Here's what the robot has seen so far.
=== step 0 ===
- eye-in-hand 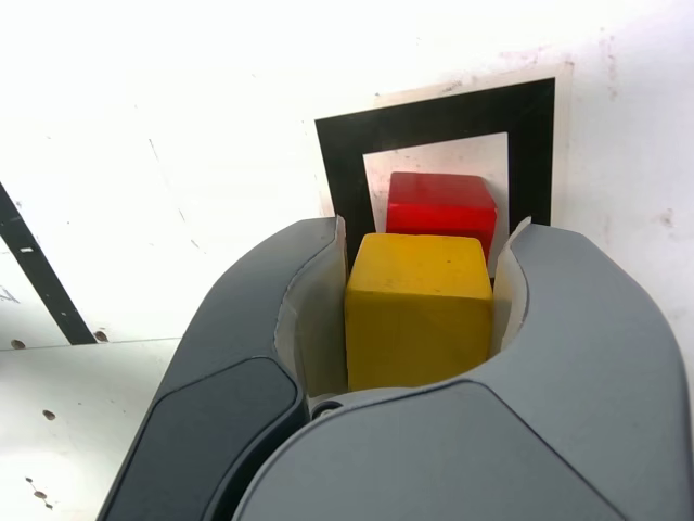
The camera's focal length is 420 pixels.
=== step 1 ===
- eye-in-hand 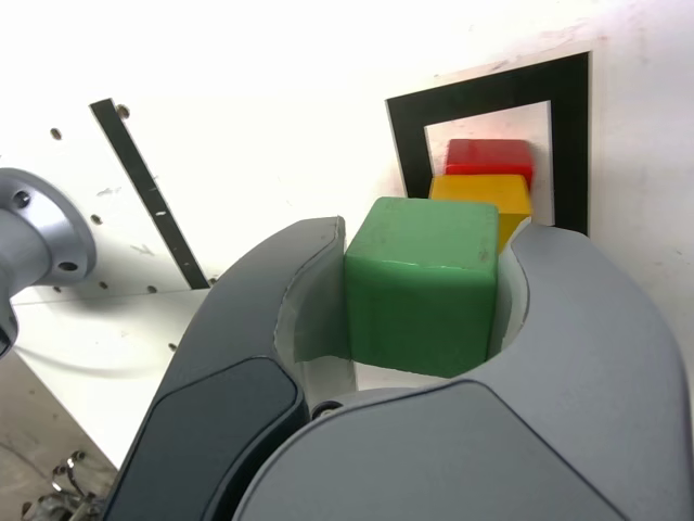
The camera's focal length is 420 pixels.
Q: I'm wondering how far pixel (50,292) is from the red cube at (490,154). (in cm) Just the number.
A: 40.3
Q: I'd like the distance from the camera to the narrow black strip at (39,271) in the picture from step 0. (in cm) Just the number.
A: 24.3
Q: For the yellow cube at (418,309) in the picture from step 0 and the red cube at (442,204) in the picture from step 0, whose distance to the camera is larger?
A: red cube
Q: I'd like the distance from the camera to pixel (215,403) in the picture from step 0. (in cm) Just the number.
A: 6.7
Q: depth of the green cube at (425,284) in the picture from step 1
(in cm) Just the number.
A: 10.5
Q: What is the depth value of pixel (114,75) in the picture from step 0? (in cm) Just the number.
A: 18.4
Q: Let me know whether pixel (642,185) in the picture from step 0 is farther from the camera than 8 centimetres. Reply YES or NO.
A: YES
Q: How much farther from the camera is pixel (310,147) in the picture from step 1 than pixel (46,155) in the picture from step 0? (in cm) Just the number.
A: 4.4
